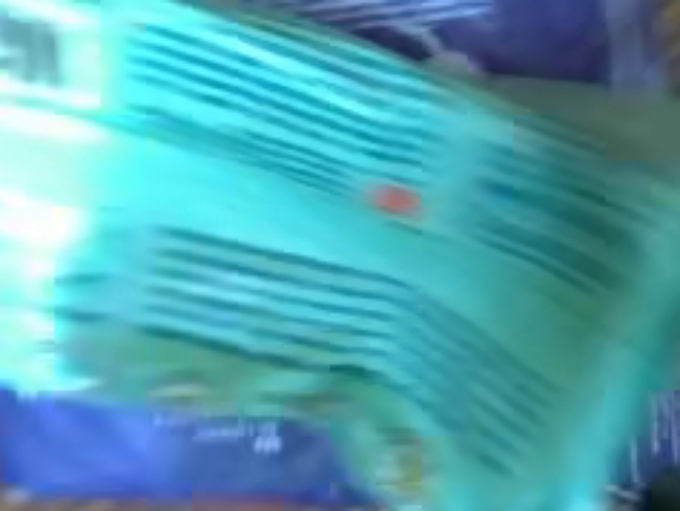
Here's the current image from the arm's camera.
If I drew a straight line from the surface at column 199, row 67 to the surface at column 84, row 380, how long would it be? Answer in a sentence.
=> Taking depth into account, the surface at column 199, row 67 and the surface at column 84, row 380 are 0.052 meters apart.
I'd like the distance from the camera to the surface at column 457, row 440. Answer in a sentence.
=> The depth of the surface at column 457, row 440 is 0.140 meters.
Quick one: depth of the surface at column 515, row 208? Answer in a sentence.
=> The surface at column 515, row 208 lies at roughly 0.134 meters from the camera.
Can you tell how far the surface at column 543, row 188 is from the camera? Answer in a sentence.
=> In this image, the depth of the surface at column 543, row 188 is roughly 0.132 meters.
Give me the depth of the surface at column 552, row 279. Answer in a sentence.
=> The estimated depth of the surface at column 552, row 279 from the camera is 0.135 meters.
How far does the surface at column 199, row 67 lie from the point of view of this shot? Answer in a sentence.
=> In this image, the depth of the surface at column 199, row 67 is roughly 0.130 meters.
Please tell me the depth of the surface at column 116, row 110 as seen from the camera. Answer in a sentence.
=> The scene depth at the surface at column 116, row 110 is 0.130 meters.
